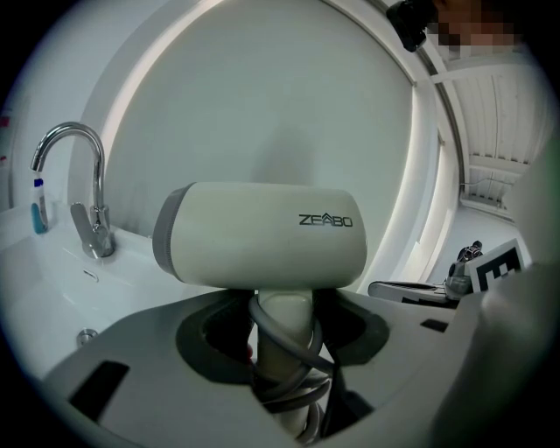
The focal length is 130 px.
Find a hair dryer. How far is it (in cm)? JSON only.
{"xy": [262, 235], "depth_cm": 6.0}
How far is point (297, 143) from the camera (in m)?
0.437
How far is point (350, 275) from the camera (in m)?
0.066
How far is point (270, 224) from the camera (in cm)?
6.2
